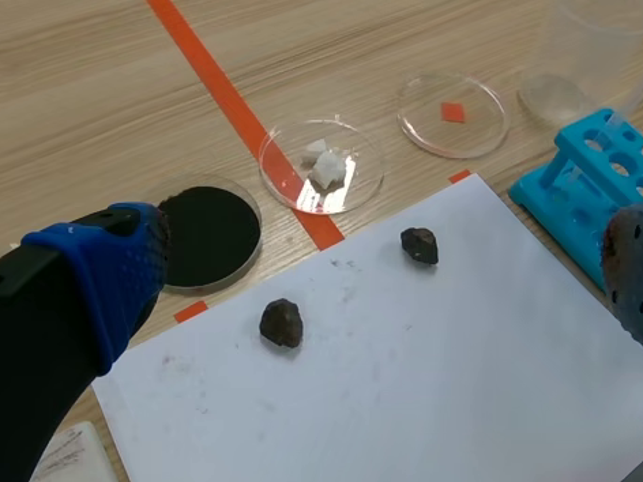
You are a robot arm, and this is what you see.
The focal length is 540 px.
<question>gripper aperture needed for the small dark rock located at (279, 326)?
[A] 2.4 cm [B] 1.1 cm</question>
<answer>[A] 2.4 cm</answer>
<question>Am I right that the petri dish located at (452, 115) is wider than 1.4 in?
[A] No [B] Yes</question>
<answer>[B] Yes</answer>
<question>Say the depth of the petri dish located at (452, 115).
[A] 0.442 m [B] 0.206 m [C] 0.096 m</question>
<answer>[A] 0.442 m</answer>
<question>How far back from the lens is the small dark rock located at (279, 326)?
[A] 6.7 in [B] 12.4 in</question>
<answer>[B] 12.4 in</answer>
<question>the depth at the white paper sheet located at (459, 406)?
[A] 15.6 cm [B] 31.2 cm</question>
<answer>[B] 31.2 cm</answer>
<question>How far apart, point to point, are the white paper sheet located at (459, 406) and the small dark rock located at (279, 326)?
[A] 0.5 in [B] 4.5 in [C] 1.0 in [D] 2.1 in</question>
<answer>[B] 4.5 in</answer>
